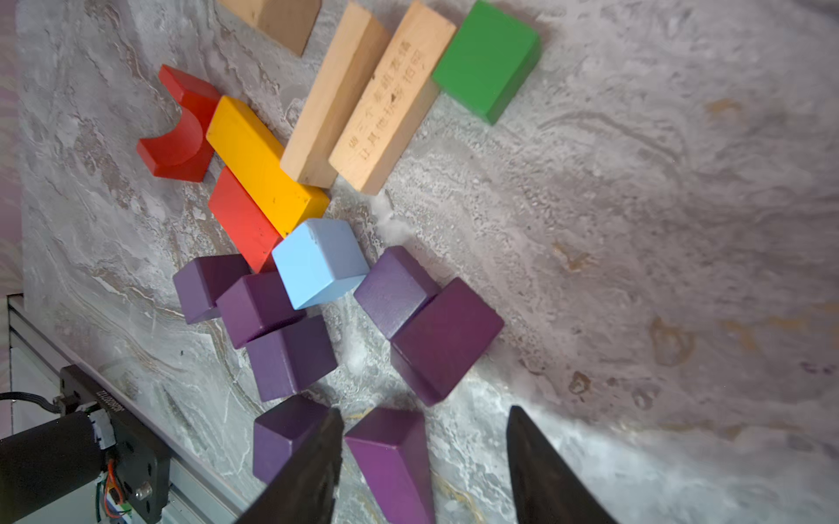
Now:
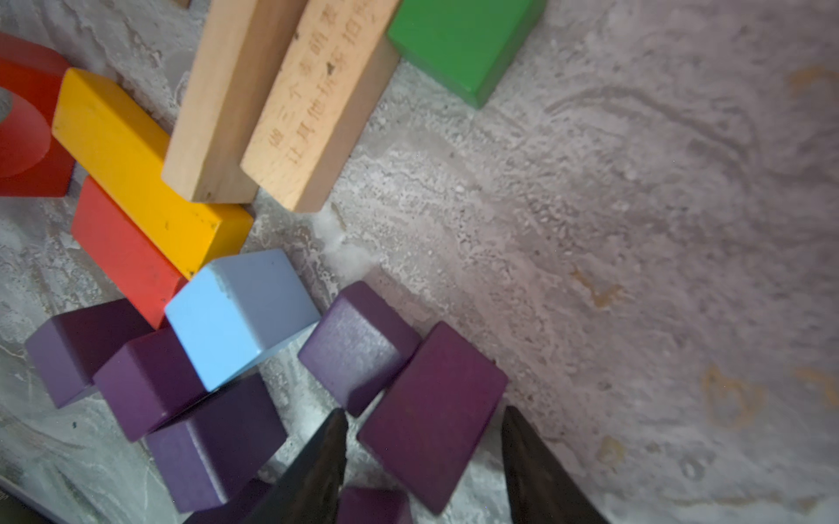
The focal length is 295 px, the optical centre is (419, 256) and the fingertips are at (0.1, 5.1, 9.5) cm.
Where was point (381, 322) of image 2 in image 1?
[414, 272]
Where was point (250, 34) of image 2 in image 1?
[346, 75]
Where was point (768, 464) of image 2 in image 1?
[701, 397]
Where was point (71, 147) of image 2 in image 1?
[216, 147]
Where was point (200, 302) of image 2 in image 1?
[296, 245]
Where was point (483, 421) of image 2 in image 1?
[481, 347]
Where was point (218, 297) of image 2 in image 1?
[309, 242]
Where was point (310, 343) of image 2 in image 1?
[363, 284]
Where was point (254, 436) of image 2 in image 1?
[316, 358]
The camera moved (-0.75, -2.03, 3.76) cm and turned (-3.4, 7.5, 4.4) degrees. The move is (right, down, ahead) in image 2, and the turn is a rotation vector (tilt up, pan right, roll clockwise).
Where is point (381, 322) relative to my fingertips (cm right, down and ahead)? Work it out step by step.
Match in image 1: (414, 272)
Lens distortion: small
Corrected for the turn = (414, 272) rotated by (3.4, -7.5, -4.4) degrees = (376, 256)
Disparity in y = 256 − 322 = -66 px
Pixels from centre = 256 − 256 = 0 px
Depth = (focal length × move down − pixels from centre × move ahead) ÷ disparity = (295 × (-2.03) − 0 × 3.76) ÷ (-66) = (-598.85 − 0) ÷ (-66) = -598.85 ÷ (-66) = 9.1 cm
Right of the camera = (x − centre x) × depth ÷ focal length = (381 − 419) × 9.1 ÷ 295 = -1.2 cm
Down from the camera = (y − centre y) × depth ÷ focal length = (322 − 256) × 9.1 ÷ 295 = 2.0 cm
From the fingertips = (right, down, depth) − fingertips = (-1.2, 2.0, 9.1) − (0.1, 5.1, 9.5) = (-1.3, -3.1, -0.4) cm
Would the fingertips close on that exact spot? no
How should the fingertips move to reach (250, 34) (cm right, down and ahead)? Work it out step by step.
Match in image 1: (346, 75)
Lens distortion: small, but non-square pixels can throw off triangulation
Depth by eye ≈ 8.0 cm
Right of the camera ≈ -4.6 cm
Down from the camera ≈ -5.7 cm
From the fingertips = (right, down, depth) − fingertips = (-4.6, -5.7, 8.0) − (0.1, 5.1, 9.5) = (-4.7, -10.8, -1.5) cm
Would the fingertips close on that exact spot? no
